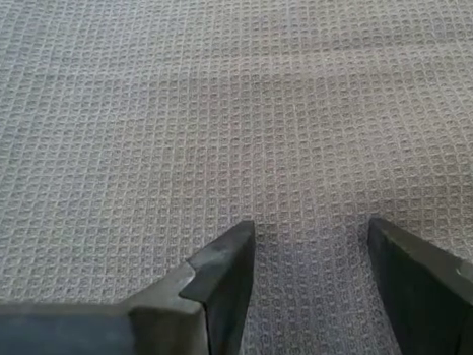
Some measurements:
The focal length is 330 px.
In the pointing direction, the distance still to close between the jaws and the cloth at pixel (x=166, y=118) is 3.8 cm.
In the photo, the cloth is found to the left of the gripper.
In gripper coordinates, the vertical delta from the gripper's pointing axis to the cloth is 3.4 cm up.
